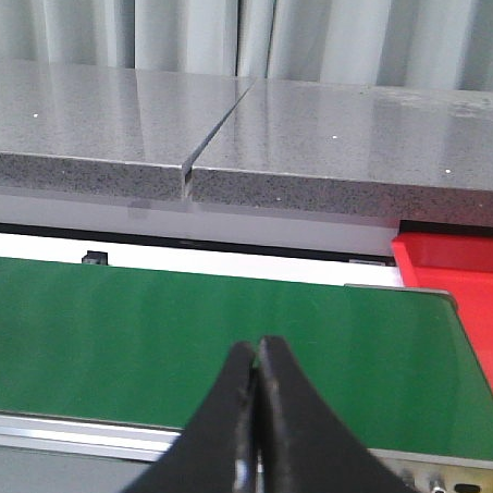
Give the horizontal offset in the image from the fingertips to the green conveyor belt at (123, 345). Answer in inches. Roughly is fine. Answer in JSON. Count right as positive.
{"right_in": -3}
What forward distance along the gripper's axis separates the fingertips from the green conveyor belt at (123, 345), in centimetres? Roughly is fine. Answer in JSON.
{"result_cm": 17}
